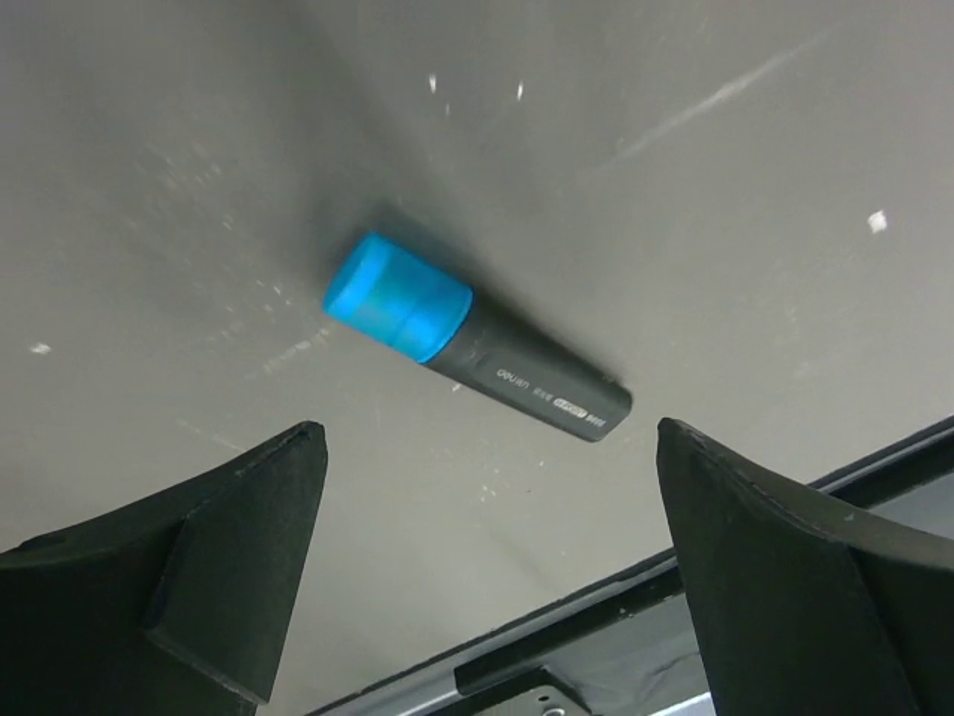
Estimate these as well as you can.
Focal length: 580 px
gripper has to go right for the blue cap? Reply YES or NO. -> NO
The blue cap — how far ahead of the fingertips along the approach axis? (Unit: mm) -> 27 millimeters
